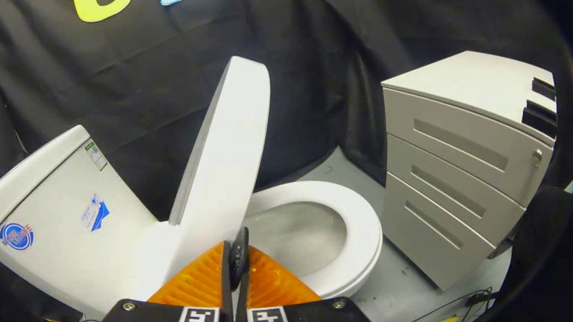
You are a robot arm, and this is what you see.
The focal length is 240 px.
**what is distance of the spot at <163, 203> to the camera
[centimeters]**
106.5 centimeters

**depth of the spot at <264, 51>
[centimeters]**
98.5 centimeters

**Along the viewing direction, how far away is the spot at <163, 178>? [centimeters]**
101.2 centimeters

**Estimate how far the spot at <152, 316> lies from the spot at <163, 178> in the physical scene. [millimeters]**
1093 millimeters

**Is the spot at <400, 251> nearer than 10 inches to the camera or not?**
no

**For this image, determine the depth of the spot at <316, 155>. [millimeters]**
1333 millimeters

